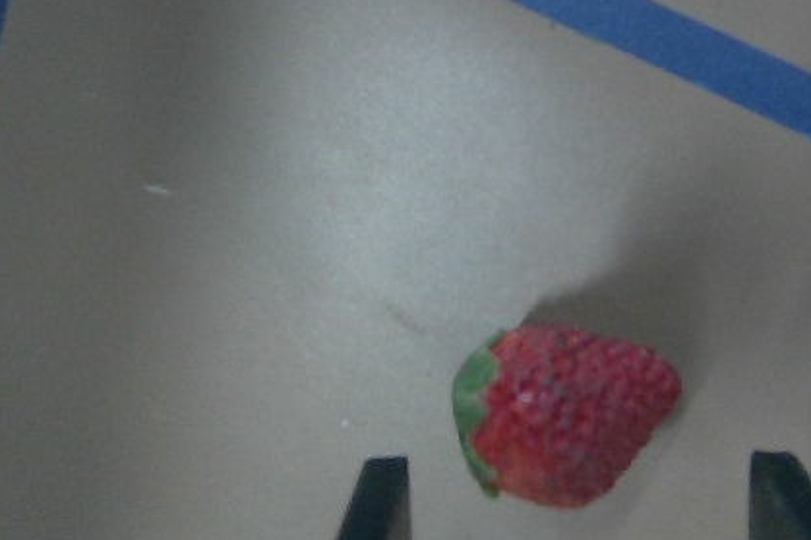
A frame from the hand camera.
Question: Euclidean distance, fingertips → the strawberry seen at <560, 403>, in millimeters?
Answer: around 25 millimeters

